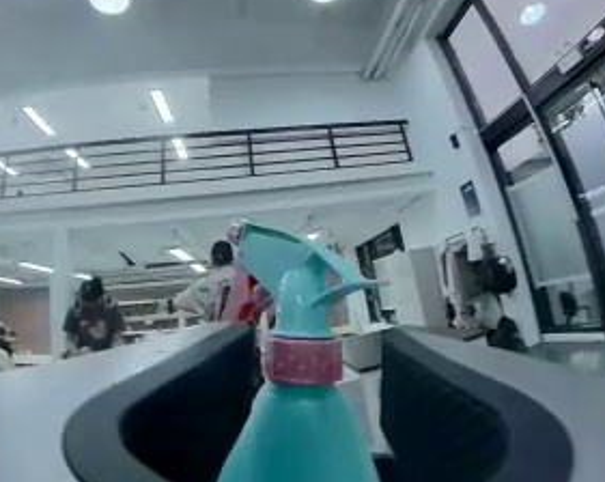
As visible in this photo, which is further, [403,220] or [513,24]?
[403,220]

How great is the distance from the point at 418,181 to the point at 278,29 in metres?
3.000

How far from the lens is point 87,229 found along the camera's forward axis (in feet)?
12.357

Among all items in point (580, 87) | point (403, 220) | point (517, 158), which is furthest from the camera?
point (403, 220)

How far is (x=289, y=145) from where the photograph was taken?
13.438 feet

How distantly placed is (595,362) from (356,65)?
4477mm

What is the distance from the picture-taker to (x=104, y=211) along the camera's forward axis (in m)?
3.761

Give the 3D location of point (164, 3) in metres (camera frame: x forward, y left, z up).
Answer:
(3.373, 1.885, 3.038)

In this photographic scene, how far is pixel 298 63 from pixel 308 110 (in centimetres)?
71.2

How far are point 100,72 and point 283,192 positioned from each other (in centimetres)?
302.9

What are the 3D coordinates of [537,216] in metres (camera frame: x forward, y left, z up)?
(3.026, -2.512, 0.171)

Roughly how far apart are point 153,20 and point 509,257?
541.4cm

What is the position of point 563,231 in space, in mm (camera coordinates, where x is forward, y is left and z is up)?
(2743, -2599, -13)

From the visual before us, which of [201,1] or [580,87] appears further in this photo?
[201,1]

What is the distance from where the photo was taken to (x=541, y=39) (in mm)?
2328

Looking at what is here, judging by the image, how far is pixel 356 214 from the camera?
4527 millimetres

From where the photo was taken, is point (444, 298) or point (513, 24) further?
point (444, 298)

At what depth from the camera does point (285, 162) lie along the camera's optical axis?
4.054 m

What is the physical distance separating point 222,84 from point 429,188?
3.214 m

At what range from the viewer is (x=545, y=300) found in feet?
10.164

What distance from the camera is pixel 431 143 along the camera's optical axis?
12.913ft

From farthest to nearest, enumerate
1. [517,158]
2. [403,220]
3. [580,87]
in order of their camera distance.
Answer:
1. [403,220]
2. [517,158]
3. [580,87]

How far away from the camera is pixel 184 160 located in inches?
154.95
